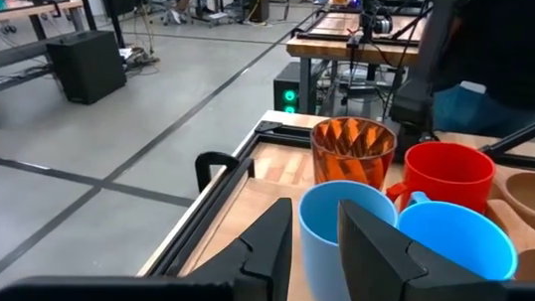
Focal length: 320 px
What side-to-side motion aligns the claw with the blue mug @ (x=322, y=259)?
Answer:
Something like 14 mm to the right.
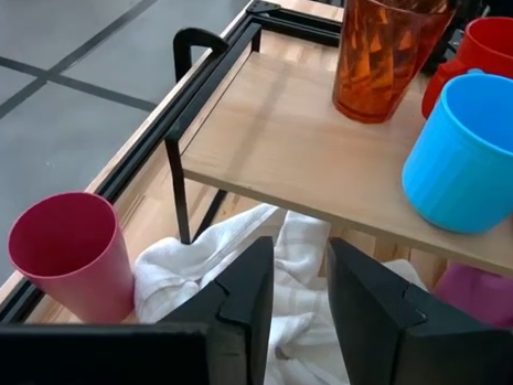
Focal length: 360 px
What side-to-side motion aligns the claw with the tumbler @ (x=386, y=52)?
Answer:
Something like 81 mm to the right.
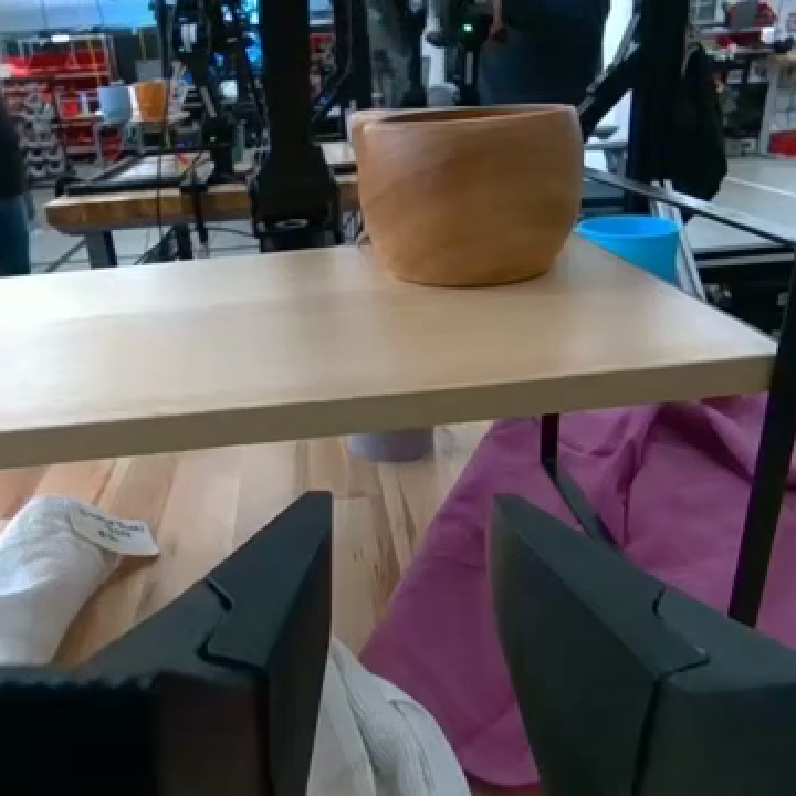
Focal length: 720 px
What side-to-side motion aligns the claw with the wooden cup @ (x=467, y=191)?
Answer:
Something like 31 mm to the right.
